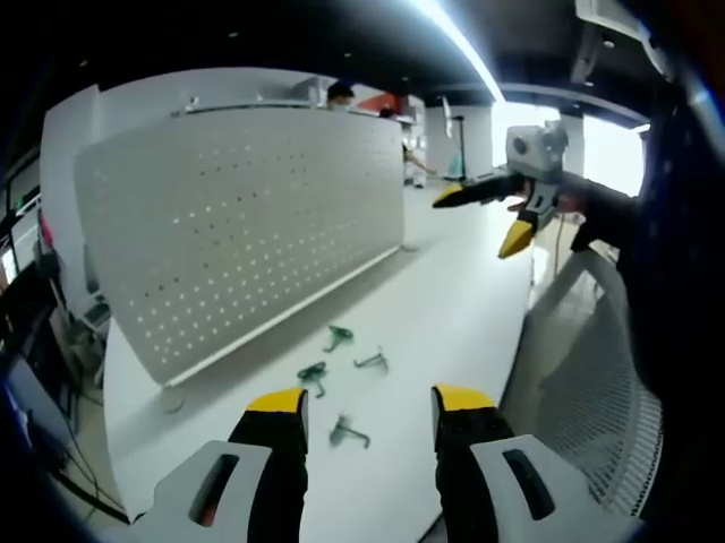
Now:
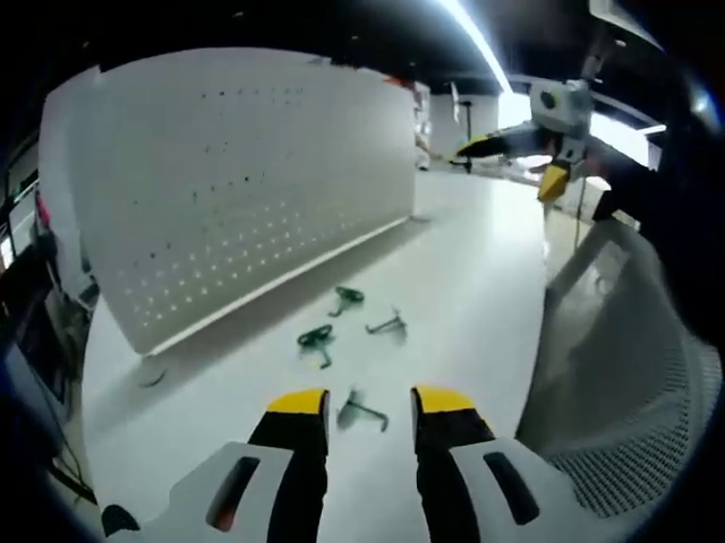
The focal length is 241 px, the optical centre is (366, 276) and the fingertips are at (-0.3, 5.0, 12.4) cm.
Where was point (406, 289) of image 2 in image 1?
[391, 324]
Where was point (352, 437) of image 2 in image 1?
[341, 453]
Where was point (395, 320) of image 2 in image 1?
[379, 356]
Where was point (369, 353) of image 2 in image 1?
[357, 385]
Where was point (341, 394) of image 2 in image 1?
[332, 419]
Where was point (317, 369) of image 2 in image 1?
[313, 398]
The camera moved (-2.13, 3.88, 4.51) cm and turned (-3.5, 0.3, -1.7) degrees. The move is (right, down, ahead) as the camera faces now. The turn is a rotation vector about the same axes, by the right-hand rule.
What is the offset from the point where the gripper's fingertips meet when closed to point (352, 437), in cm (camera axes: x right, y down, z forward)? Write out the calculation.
Match in image 1: (341, 453)
Lens distortion: too large to triangulate
Estimated depth ≈ 16.8 cm
Right of the camera ≈ -1.1 cm
Down from the camera ≈ 13.4 cm
Offset = (right, down, depth) - fingertips = (-1.1, 13.4, 16.8) - (-0.3, 5.0, 12.4) = (-0.8, 8.4, 4.4) cm
If I closed now, would that point be between the fingertips? no
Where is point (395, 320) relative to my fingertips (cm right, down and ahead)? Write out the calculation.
Match in image 1: (379, 356)
Lens distortion: too large to triangulate
Estimated depth ≈ 28.5 cm
Right of the camera ≈ 3.6 cm
Down from the camera ≈ 5.3 cm
Offset = (right, down, depth) - fingertips = (3.6, 5.3, 28.5) - (-0.3, 5.0, 12.4) = (3.9, 0.3, 16.1) cm
If I closed now, would that point be between the fingertips? no
